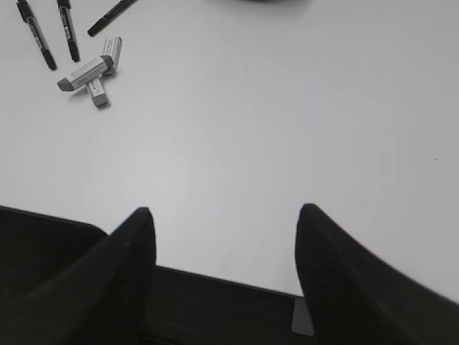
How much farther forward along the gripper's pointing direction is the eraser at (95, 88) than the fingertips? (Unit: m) 0.301 meters.
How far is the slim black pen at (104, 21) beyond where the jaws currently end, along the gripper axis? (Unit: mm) 391 millimeters.
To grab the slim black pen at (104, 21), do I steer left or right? Left.
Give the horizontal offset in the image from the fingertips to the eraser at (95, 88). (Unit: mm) Left 144 millimeters.
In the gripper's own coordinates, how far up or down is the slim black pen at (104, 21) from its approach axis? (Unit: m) Up 0.046 meters.
